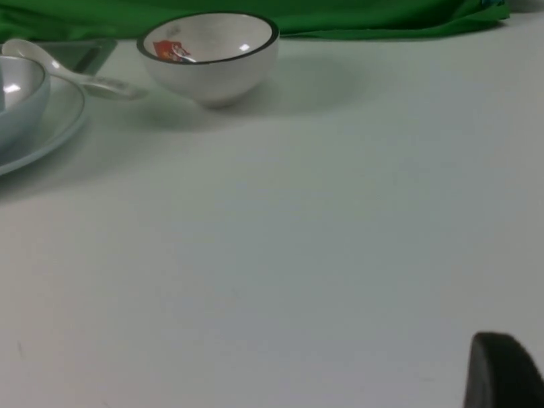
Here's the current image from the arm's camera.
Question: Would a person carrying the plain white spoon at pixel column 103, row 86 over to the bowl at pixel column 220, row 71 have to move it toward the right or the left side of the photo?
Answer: right

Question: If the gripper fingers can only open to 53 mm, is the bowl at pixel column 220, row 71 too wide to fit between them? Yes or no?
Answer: Yes.

